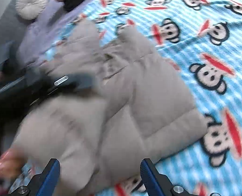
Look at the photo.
Seen from the camera, the spot at <26, 25> lies at a depth of 48 in.
Measured from the camera, the spot at <208, 99> is 8 in away.
The spot at <131, 109> is at a depth of 8 in.
The estimated depth of the spot at <107, 24> from the camera is 16 in.
The camera sees the spot at <63, 37> at a depth of 21 in.
From the viewpoint of this photo, the spot at <170, 141> is 7 in away.
The spot at <32, 12> appears at a camera distance of 42 in.
